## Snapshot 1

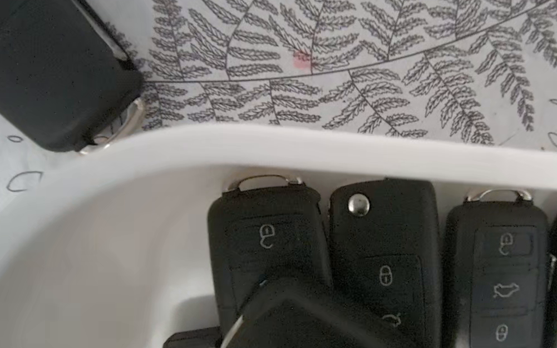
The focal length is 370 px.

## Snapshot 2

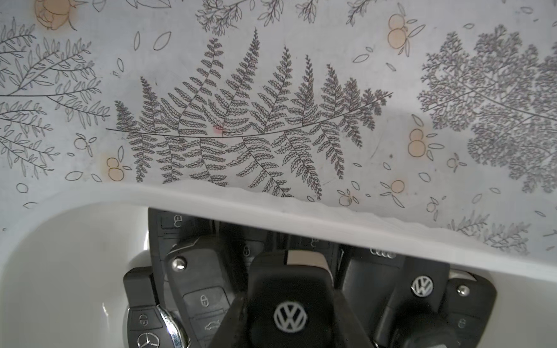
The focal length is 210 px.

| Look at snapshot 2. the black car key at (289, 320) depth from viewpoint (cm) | 7.3 |
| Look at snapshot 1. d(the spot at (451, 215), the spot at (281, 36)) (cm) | 7.4 |
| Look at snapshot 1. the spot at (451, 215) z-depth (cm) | 10.8 |
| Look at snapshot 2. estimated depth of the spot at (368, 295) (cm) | 12.0 |
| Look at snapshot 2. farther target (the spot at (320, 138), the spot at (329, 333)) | spot at (320, 138) |
